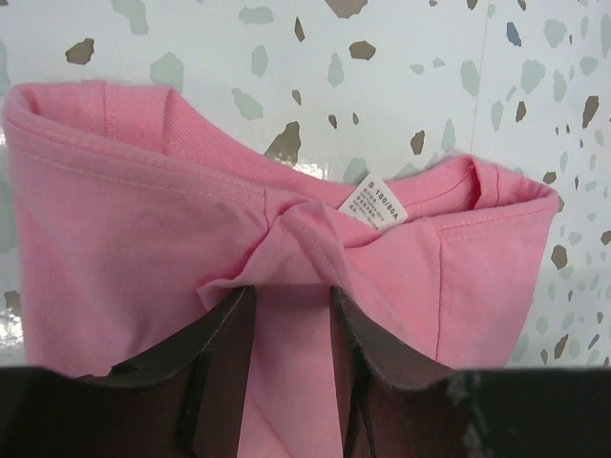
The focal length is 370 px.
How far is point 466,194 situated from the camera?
198 millimetres

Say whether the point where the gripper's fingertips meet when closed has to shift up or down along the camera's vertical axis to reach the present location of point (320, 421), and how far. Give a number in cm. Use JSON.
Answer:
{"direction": "down", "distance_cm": 5.9}

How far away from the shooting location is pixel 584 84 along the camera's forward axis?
0.801ft

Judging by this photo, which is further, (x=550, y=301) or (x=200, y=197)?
(x=550, y=301)

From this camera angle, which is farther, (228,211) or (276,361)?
(276,361)

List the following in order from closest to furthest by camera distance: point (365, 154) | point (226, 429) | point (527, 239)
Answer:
point (226, 429)
point (365, 154)
point (527, 239)

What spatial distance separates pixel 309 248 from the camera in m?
0.15

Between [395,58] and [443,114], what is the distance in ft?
0.13

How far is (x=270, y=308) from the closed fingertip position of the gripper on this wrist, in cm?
1.0

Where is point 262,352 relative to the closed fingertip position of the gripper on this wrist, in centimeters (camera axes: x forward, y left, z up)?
(0.2, 1.2, -2.4)

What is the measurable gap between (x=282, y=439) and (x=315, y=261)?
3.19 inches

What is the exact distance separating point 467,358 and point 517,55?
0.17 metres

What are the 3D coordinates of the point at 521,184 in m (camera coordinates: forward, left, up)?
(0.207, -0.118, 0.027)

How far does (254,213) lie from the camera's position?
13.8 cm

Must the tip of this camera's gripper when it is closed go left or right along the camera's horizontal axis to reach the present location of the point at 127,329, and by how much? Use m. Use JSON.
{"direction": "left", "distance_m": 0.055}

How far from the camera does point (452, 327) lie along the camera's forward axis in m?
0.19

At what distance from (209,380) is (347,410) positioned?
0.03 meters

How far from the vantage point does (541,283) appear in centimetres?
25.2

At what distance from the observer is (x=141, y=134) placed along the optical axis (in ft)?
0.40

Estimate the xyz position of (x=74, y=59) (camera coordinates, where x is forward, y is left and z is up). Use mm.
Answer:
(119, 77, 56)

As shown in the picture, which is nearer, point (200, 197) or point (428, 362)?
point (428, 362)

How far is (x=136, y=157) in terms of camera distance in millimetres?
114

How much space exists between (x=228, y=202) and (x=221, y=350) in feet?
0.19

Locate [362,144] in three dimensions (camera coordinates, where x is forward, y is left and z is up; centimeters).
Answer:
(17.2, -2.3, 4.1)

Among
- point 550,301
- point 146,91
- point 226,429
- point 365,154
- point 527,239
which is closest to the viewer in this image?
point 226,429

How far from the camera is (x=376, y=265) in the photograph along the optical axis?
16.9cm

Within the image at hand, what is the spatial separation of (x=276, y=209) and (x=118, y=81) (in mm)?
70
